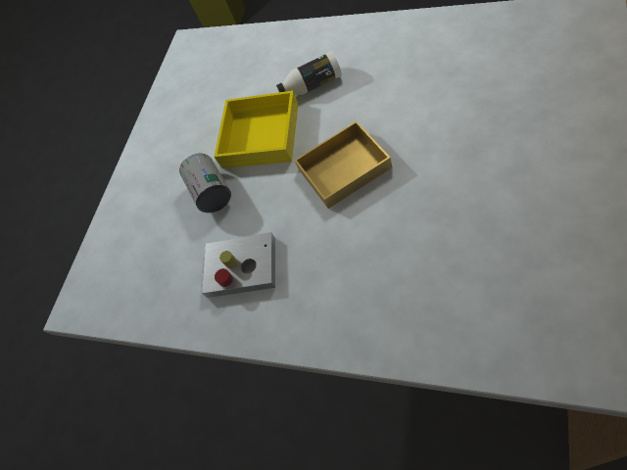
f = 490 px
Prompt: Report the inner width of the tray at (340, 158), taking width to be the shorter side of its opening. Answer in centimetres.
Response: 11

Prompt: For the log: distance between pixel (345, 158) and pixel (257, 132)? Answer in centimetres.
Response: 22

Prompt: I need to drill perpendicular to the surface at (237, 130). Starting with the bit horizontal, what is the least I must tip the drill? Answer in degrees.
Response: 90

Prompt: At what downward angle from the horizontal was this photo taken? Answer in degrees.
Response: 58

